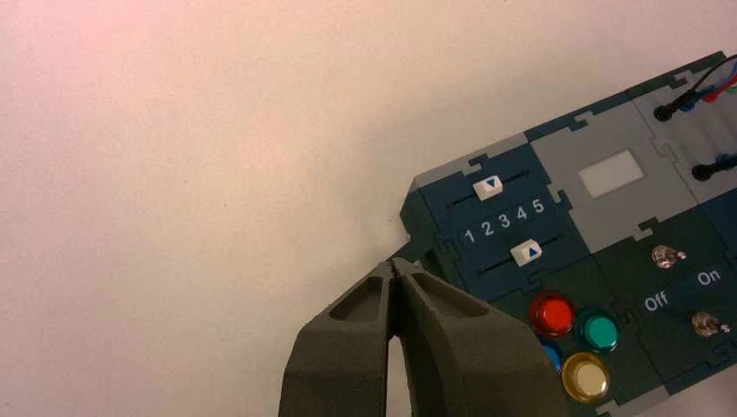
the depth at the point at (187, 267)? No need to be exact. Answer in a sentence.
The point at (187, 267) has a depth from the camera of 366 mm.
Measured from the camera, is the point at (654, 29) farther than the point at (599, 107)? Reply YES or NO.
YES
Using depth, how far is the point at (567, 141) from the point at (211, 236)? No need to be exact. Answer in a sentence.
The segment joining the point at (567, 141) and the point at (211, 236) has a length of 336 mm.
Measure how far the point at (551, 223) and the point at (599, 107) are from each other. No need to be exact. Answer in a sentence.
The distance separating the point at (551, 223) and the point at (599, 107) is roughly 113 mm.
The point at (567, 141): more than 750 mm from the lens or not? Reply YES or NO.
NO
